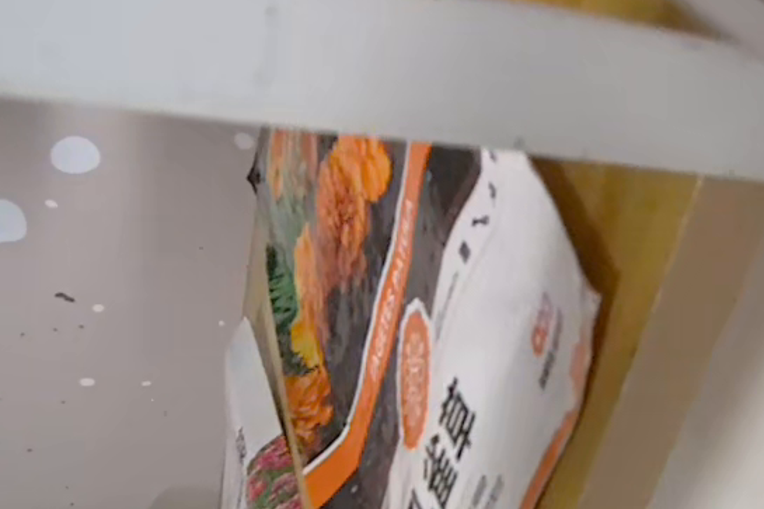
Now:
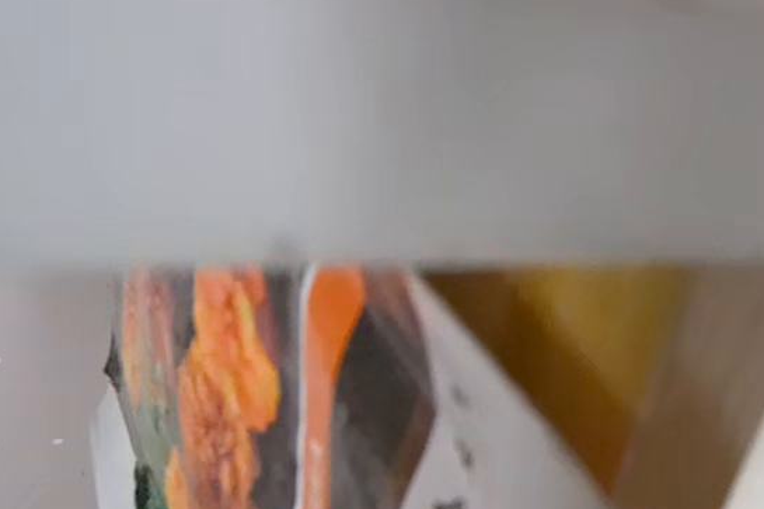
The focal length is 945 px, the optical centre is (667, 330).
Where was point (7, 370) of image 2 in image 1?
[108, 318]
